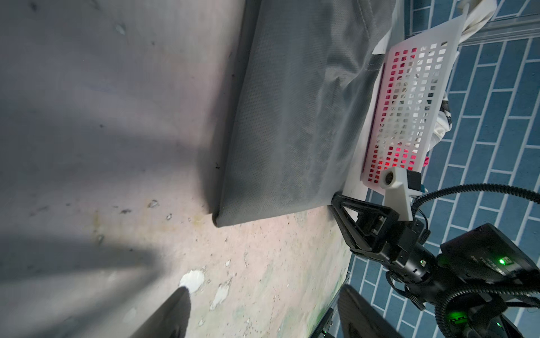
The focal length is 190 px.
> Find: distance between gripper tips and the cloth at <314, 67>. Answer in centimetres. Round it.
14 centimetres.
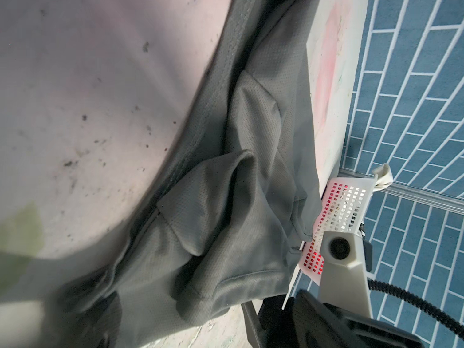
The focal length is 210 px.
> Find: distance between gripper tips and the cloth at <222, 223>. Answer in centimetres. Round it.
4 centimetres.
